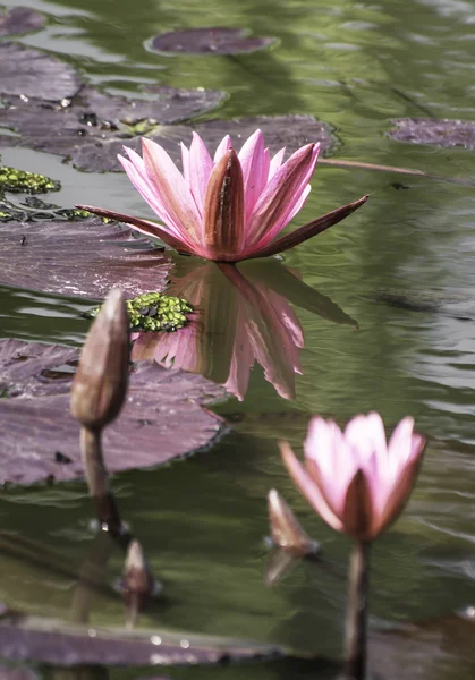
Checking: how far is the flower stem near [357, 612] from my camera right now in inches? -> 21.8 in, roughly.
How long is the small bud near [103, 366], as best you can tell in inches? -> I'd guess 2.1 in.
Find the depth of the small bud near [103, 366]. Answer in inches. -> Depth: 23.8 in.
